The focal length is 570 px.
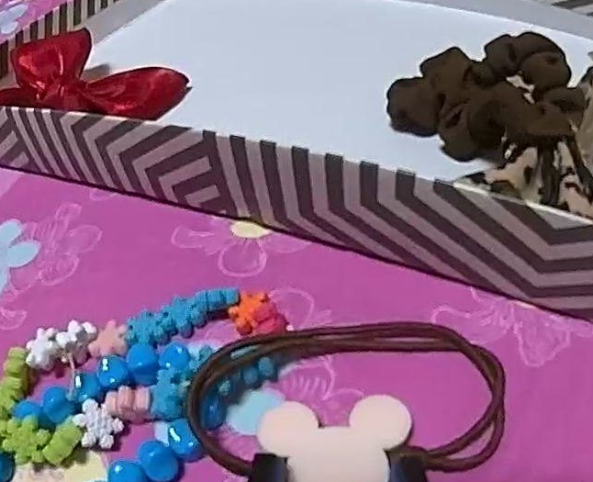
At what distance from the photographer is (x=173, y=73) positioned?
0.847 feet

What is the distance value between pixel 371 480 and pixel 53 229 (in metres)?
0.153

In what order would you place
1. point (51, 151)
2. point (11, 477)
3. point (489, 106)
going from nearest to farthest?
1. point (11, 477)
2. point (489, 106)
3. point (51, 151)

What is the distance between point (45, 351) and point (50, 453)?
0.032 m

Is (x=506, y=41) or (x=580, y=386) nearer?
(x=580, y=386)

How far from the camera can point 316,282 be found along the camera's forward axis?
170 millimetres

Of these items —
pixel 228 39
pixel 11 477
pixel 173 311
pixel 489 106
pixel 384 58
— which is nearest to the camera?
pixel 11 477

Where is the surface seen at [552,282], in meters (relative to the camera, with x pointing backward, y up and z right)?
(-0.144, -0.010, 0.071)

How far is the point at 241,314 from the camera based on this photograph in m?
0.156

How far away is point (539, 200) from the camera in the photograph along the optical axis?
0.534 feet

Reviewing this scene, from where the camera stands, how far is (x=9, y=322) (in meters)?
0.171

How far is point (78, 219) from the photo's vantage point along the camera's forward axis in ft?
0.673

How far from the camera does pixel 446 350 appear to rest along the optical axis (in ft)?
0.481

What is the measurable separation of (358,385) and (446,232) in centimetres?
4.8

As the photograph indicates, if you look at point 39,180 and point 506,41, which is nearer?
point 506,41

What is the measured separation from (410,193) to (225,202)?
0.068 metres

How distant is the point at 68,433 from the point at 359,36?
9.74 inches

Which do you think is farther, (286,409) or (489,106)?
(489,106)

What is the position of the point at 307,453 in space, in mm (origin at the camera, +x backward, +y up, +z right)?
(-121, -48, 2)

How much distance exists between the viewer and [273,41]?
297 mm

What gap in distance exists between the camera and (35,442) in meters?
0.127

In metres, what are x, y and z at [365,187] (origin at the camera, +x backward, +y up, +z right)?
(-0.153, 0.015, 0.019)

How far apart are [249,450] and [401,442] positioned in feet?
0.124
